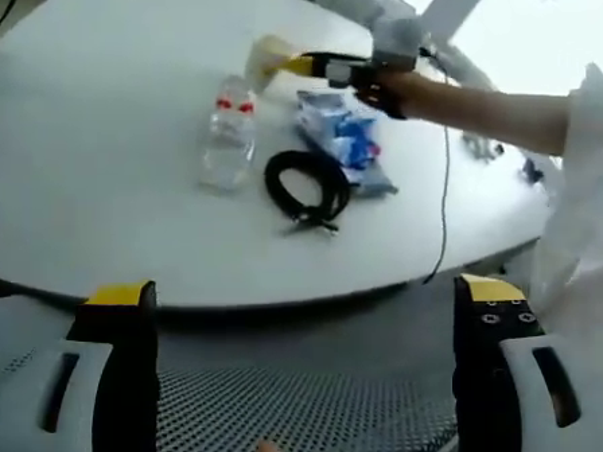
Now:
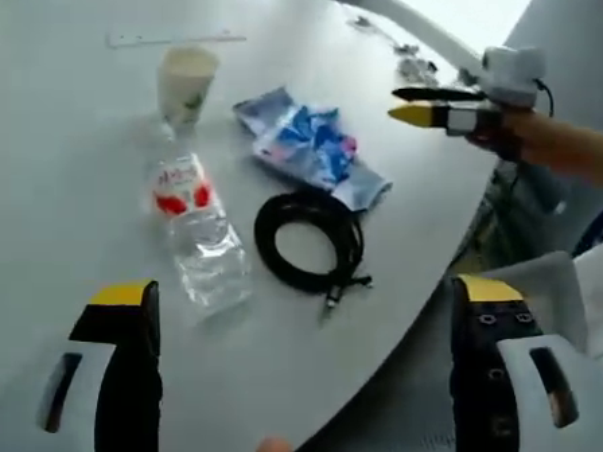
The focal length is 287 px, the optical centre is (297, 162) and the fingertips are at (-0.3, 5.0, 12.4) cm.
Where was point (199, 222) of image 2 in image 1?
[233, 124]
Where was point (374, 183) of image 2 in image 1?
[382, 181]
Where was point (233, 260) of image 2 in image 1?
[242, 158]
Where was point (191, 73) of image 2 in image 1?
[273, 50]
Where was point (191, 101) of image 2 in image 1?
[267, 69]
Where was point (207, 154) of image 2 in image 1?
[264, 108]
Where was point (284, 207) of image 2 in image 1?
[299, 158]
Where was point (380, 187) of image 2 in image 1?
[385, 185]
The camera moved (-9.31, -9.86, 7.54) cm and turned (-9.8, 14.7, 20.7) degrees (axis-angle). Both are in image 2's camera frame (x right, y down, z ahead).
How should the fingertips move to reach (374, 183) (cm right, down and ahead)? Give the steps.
Match in image 1: (382, 181)
Lens distortion: small
With the camera's turn undone = (382, 181) rotated by (9.8, -14.7, -20.7) degrees = (300, 115)
Disparity in x = 300 - 374 = -74 px
Pixels from centre = 300 - 297 = 3 px
Depth = (focal length * move right - pixels from centre * move ahead) / disparity = (287 * (-9.31) - 3 * 7.54) / (-74) = (-2671.97 - 22.62) / (-74) = -2694.59 / (-74) = 36.4 cm
Right of the camera ~ 10.1 cm
Down from the camera ~ 2.7 cm
From the fingertips = (right, down, depth) - fingertips = (10.1, 2.7, 36.4) - (-0.3, 5.0, 12.4) = (10.4, -2.3, 24.0) cm
Is that point where the fingertips would close? no
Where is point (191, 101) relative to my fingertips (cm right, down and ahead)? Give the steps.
Match in image 1: (267, 69)
Lens distortion: small
With the camera's turn undone = (267, 69) rotated by (9.8, -14.7, -20.7) degrees = (138, 36)
Disparity in y = 36 - 101 = -65 px
Pixels from centre = 36 - 162 = -126 px
Depth = (focal length * move down - pixels from centre * move ahead) / disparity = (287 * (-9.86) - (-126) * 7.54) / (-65) = (-2829.82 - (-950.04)) / (-65) = -1879.78 / (-65) = 28.9 cm
Right of the camera ~ -11.4 cm
Down from the camera ~ -6.6 cm
From the fingertips = (right, down, depth) - fingertips = (-11.4, -6.6, 28.9) - (-0.3, 5.0, 12.4) = (-11.1, -11.6, 16.5) cm
Is that point where the fingertips would close? no
